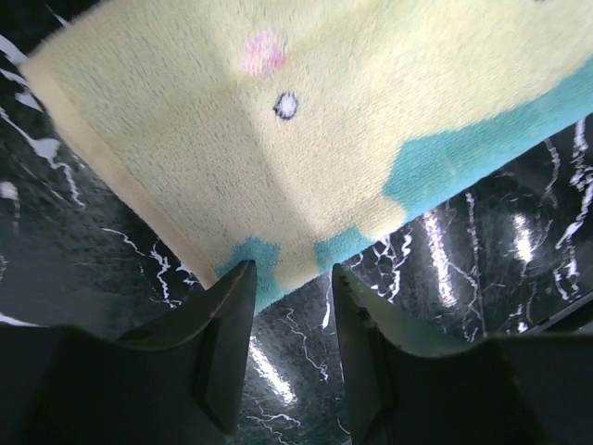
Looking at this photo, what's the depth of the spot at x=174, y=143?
approximately 13 cm
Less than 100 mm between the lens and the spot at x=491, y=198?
no
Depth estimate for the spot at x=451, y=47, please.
approximately 14 cm
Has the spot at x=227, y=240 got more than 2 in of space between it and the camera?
yes
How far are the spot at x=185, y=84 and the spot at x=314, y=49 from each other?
approximately 5 cm
